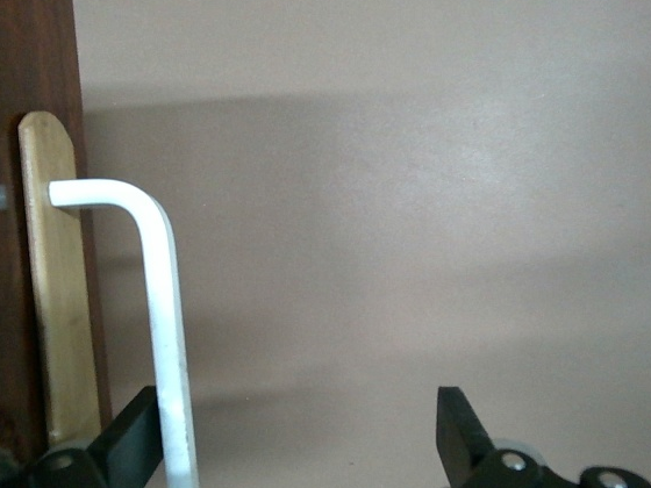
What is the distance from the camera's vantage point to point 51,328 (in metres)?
0.134

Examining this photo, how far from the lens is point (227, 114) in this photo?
0.906 feet

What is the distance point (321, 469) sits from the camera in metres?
0.275

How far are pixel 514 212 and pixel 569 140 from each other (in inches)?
2.34

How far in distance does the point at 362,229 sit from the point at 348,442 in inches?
5.18

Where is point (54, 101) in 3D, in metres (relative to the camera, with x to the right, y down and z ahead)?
(-0.092, -0.048, 0.154)

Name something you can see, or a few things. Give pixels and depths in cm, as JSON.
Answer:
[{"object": "handle", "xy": [159, 301], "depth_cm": 13.2}]

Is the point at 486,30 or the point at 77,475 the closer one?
the point at 77,475

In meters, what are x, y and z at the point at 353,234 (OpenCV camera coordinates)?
(0.018, -0.006, 0.278)

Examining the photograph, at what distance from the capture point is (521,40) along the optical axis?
0.285 m

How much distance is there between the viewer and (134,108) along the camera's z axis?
0.898ft

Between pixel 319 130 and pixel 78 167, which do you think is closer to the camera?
pixel 78 167

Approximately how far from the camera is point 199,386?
0.273 metres

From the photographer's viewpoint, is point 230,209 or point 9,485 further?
point 230,209

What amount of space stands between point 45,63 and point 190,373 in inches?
7.27

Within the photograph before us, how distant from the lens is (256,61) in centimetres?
27.8

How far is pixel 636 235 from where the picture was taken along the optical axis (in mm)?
286

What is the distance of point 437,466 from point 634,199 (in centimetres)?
21.3
